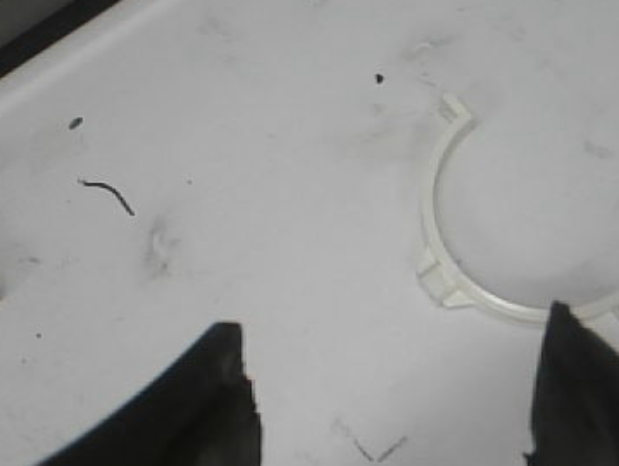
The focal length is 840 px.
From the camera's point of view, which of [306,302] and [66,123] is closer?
[306,302]

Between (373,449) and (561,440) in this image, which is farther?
(373,449)

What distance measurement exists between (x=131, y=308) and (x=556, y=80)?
0.801ft

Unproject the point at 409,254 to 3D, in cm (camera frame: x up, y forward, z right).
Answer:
(-1.1, 41.7, 4.9)

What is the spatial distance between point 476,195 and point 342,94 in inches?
3.54

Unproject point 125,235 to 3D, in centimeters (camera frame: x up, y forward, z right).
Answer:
(-0.1, 43.8, -9.2)

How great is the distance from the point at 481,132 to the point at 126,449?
0.365 m

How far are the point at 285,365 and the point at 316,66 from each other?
0.515 ft

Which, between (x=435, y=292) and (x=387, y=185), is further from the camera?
(x=387, y=185)

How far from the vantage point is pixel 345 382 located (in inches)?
15.95

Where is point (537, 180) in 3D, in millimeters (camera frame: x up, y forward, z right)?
(26, 418, 115)

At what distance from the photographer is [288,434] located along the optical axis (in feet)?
1.321

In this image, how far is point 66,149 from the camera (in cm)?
45.4

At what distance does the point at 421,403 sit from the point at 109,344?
0.501ft

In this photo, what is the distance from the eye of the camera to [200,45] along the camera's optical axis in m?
0.461

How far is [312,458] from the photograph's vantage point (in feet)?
1.308

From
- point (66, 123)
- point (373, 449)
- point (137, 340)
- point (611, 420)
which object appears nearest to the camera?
point (611, 420)

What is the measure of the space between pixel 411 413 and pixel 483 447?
0.120ft

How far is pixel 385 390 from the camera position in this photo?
402 mm

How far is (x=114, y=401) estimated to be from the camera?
418mm

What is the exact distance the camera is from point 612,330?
39.5 cm

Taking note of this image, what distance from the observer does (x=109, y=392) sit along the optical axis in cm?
41.9

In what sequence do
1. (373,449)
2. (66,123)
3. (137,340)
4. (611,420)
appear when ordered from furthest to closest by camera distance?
(66,123), (137,340), (373,449), (611,420)
